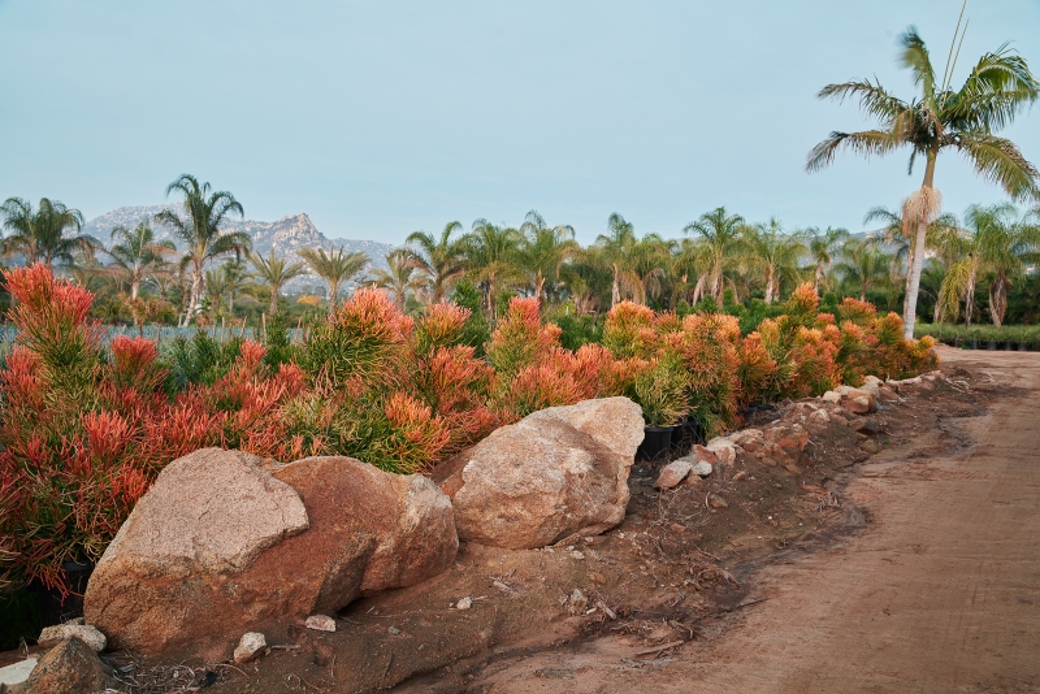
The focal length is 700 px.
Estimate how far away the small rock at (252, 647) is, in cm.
323.1
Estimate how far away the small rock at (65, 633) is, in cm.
322.1
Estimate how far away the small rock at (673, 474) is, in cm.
662.9
